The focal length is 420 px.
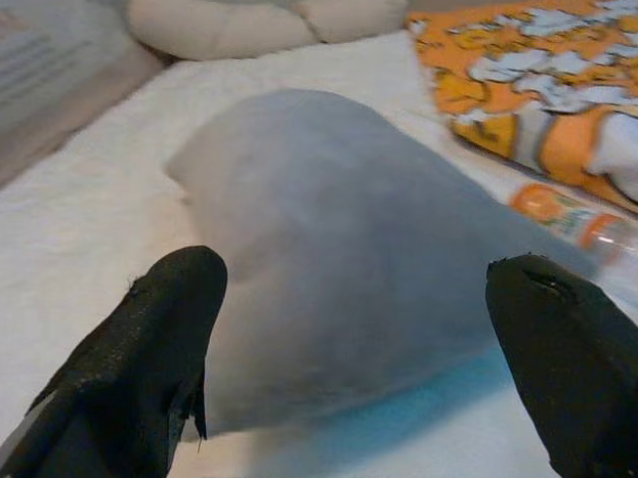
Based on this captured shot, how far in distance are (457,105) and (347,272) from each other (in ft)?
1.71

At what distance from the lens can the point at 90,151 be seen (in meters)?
0.77

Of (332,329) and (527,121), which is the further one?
(527,121)

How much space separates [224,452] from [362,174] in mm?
225

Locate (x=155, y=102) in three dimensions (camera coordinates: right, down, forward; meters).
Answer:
(-0.357, -0.296, 0.914)

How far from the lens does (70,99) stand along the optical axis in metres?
0.88

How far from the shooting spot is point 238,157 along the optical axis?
328 millimetres

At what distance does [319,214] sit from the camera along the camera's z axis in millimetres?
241

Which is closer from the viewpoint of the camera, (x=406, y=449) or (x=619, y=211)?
(x=406, y=449)

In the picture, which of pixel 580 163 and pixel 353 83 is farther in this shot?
pixel 353 83

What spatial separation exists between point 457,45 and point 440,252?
0.78m

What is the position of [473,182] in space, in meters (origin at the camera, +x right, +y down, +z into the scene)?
(0.104, -0.037, 0.280)

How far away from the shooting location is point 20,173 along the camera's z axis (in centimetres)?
75.2

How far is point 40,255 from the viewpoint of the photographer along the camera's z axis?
531mm

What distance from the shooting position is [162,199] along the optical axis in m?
0.59

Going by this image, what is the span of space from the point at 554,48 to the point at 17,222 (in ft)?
3.10

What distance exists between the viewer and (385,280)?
0.749 ft

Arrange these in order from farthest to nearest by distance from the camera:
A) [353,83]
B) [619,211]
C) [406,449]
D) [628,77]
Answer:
1. [353,83]
2. [628,77]
3. [619,211]
4. [406,449]

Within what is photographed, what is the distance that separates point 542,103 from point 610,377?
2.109ft

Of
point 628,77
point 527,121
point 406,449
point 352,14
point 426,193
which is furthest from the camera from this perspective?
point 352,14

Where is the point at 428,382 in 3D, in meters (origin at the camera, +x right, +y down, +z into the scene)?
(0.083, 0.108, 0.314)

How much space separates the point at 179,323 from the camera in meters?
0.08

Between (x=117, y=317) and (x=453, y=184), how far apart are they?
23.1cm
